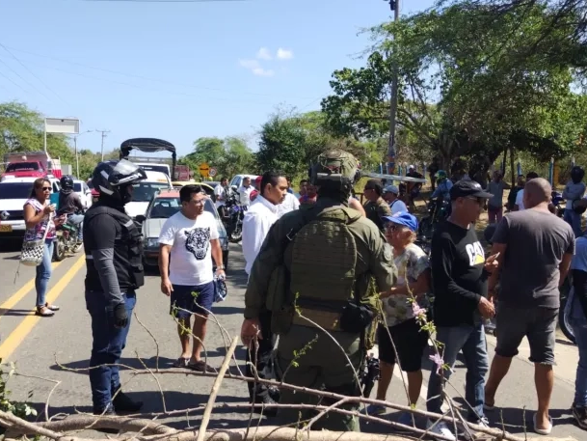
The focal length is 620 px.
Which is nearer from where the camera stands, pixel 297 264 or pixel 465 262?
pixel 297 264

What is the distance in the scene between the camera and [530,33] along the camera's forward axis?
1107 centimetres

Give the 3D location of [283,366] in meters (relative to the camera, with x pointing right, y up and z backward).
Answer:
(-0.05, -0.76, -3.26)

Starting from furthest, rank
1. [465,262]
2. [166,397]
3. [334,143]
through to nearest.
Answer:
[334,143], [166,397], [465,262]

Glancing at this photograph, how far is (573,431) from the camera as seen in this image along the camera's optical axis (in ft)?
15.1

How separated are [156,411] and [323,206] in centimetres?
243

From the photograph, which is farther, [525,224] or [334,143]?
[334,143]

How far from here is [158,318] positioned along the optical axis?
768 cm

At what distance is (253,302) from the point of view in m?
3.35

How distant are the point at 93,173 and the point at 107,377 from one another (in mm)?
1393

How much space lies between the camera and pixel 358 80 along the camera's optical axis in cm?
2075

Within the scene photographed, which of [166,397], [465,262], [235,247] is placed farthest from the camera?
[235,247]

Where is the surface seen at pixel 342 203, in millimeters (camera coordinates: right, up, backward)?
(259, 91, -3270)

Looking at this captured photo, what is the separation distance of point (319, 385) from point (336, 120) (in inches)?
738

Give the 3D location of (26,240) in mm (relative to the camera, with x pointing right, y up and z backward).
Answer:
(-3184, -241, -7387)

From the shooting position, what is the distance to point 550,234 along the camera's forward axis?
436 cm

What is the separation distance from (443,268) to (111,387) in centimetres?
243

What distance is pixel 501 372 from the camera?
185 inches

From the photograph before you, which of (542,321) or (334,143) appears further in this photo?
(334,143)

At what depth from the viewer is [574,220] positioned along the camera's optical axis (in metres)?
11.1

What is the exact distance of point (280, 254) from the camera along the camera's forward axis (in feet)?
10.7

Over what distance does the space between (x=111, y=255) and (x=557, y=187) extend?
27143mm

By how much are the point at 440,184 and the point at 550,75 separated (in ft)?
12.7
